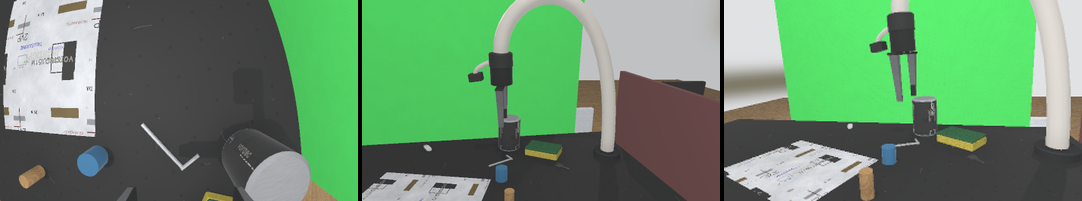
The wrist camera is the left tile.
Operator: Does the direction the gripper faces take it within 32mm of the can at (266,170)? Answer yes or no.
Robot: no
Operator: sideways + vertical offset from gripper axis to the sheet of paper at (55,49)
Robot: left: 197mm; up: 154mm
Operator: left/right distance from the fingertips to the cylinder at (92,160)
Robot: left: 117mm
Operator: Looking at this frame, how far are the fingertips from the hex key at (167,151)?
Robot: 121mm
Operator: What distance along the pointing axis separates the jaws from the sheet of paper at (55,49)?
Robot: 113mm
